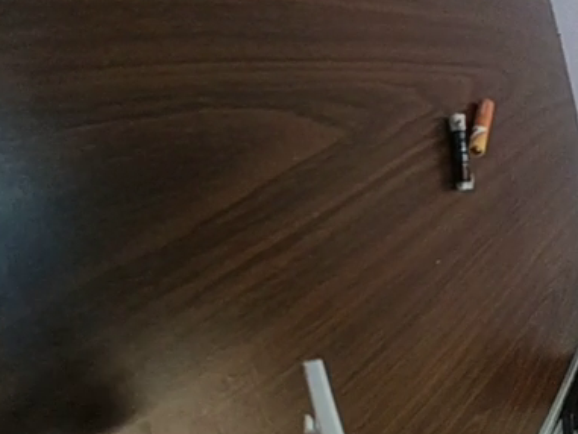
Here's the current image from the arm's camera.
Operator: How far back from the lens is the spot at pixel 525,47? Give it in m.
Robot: 0.405 m
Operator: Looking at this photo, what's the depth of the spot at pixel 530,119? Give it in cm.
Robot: 39.0 cm
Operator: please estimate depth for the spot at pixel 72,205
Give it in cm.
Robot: 12.1 cm
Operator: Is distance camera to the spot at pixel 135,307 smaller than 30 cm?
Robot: yes
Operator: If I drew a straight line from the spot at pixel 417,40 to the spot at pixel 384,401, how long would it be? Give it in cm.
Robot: 18.3 cm
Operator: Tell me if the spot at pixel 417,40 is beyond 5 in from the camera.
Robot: yes
